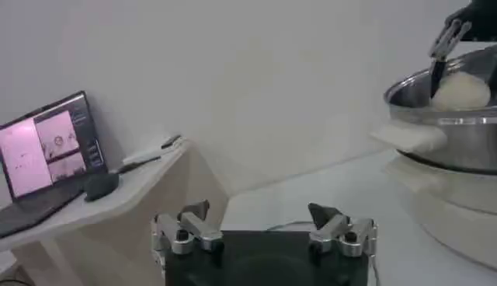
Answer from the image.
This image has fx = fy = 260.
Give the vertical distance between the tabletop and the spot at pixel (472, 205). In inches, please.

Its height is 4.2 inches.

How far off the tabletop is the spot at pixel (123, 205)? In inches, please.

It's 8.3 inches up.

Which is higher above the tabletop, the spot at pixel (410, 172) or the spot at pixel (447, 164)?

The spot at pixel (447, 164) is higher.

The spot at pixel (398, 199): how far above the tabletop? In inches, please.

Its height is 0.0 inches.

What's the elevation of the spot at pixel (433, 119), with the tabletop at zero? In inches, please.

It's 8.5 inches up.

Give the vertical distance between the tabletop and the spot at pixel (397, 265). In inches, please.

Its height is 0.0 inches.

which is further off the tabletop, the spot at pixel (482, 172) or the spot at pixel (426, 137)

It's the spot at pixel (426, 137).

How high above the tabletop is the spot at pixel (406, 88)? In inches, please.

It's 8.3 inches up.

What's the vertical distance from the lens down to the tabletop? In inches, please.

The camera is at 13.8 inches.

